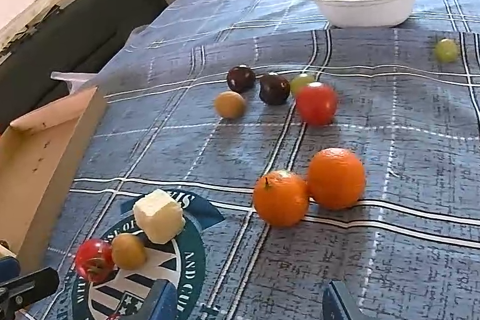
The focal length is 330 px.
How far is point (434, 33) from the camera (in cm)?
25.6
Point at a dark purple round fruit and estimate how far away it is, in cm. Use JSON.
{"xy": [240, 78], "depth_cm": 30.7}
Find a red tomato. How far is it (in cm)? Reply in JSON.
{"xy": [314, 100], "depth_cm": 23.6}
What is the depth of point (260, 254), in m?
0.200
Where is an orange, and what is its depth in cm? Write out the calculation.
Location: (335, 170)
Endpoints: (336, 147), (336, 209)
Apparent span = 209 - 147 = 62 px
Actual span ≈ 3.6 cm
Depth = focal length × actual span / apparent span = 330 × 3.6 / 62 = 19.2 cm
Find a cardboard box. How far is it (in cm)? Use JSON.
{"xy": [14, 199], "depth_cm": 35.2}
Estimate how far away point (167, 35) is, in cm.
52.0
